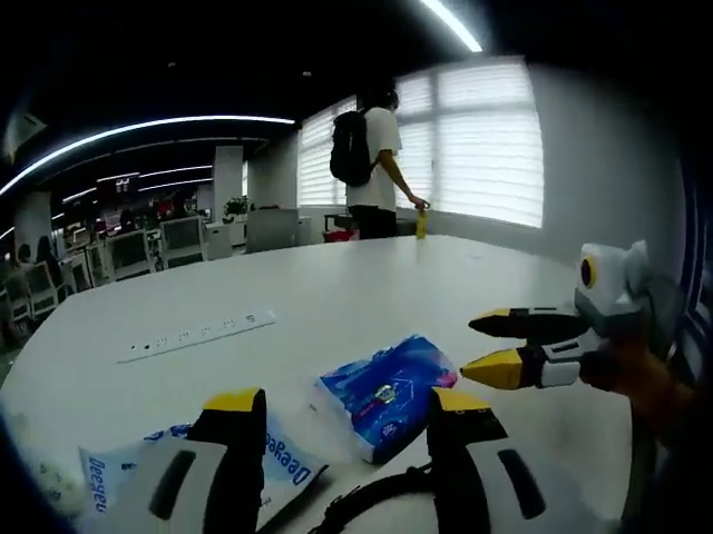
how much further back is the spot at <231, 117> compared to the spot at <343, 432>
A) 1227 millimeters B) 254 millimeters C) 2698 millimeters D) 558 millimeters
C
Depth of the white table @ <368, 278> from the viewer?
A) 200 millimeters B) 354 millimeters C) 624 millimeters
C
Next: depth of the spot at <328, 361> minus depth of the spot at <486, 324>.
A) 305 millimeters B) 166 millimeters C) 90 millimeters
C
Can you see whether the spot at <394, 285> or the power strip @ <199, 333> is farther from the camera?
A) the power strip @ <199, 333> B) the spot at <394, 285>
B
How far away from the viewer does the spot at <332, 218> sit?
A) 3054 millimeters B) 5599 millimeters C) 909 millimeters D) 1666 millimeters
A
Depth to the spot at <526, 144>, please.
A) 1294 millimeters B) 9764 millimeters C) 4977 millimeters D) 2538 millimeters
A
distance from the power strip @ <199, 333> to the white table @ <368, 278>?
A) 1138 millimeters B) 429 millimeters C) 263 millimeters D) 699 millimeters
B
